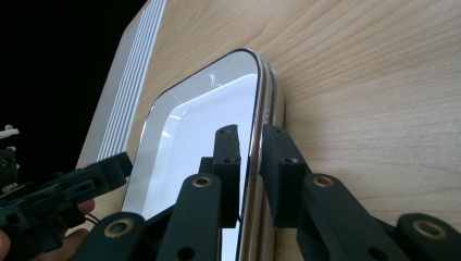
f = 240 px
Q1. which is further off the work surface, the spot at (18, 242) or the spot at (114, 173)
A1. the spot at (18, 242)

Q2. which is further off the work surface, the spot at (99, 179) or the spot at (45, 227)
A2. the spot at (45, 227)

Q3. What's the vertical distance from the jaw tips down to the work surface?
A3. 34 millimetres

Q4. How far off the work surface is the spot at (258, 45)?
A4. 0 millimetres

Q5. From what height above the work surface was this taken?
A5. 112 millimetres

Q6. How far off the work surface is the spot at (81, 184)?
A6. 70 millimetres

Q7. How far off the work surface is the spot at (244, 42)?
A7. 0 millimetres

